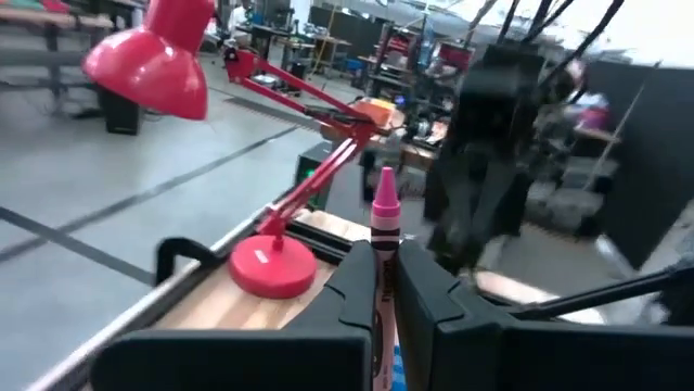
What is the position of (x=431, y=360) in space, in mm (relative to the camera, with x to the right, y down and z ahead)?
(14, 28, 61)

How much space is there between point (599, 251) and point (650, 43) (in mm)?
2323

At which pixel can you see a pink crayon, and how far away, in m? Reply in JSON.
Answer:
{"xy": [384, 206], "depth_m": 0.096}

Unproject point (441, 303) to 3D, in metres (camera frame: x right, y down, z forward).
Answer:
(0.018, 0.020, 0.067)

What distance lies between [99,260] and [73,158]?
4.384 feet

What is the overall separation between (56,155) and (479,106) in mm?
3246

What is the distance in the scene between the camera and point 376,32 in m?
4.969

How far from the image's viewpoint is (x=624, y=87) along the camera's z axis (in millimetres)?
3701

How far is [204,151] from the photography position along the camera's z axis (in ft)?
10.933

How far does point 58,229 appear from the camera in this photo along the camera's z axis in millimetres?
1864

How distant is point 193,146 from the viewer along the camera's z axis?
338.1 centimetres

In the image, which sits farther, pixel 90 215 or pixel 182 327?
pixel 90 215

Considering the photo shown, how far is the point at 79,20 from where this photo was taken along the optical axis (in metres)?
3.016

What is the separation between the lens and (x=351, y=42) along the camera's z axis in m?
5.101

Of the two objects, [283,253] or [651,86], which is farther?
[651,86]

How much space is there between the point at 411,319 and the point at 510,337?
0.036 meters

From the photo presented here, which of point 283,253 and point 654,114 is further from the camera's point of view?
point 654,114

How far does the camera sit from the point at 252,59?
1.377ft
